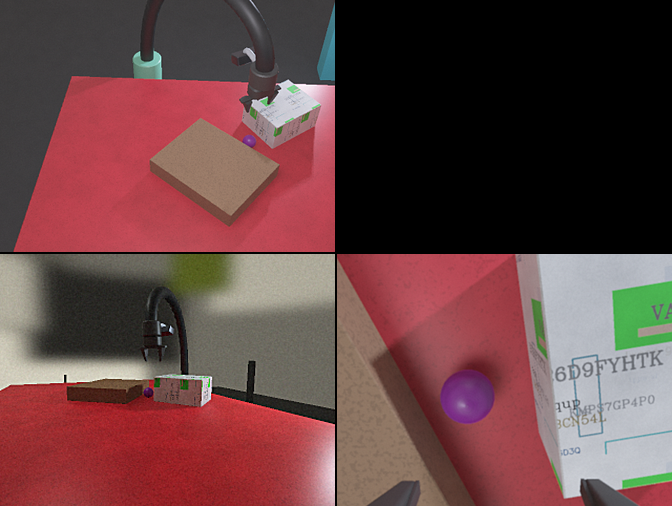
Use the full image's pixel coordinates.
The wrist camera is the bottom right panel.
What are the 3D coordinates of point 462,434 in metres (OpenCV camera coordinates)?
(-0.031, 0.040, 0.243)

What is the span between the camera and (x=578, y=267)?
0.454 feet

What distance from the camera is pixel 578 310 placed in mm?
144

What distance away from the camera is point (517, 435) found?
246 mm

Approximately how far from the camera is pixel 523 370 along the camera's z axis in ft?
0.761

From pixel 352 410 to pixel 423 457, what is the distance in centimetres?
5.0

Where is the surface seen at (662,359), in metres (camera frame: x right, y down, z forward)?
(0.072, -0.009, 0.153)

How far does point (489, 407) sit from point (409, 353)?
67mm

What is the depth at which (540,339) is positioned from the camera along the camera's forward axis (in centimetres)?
16.2

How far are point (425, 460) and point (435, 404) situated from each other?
46 millimetres

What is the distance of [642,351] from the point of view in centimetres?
15.1

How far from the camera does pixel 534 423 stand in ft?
0.802

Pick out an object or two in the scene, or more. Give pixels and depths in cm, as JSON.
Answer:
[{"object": "ball", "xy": [467, 396], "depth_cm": 19.8}, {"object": "box", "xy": [635, 349], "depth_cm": 15.0}]

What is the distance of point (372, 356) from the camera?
0.625 feet
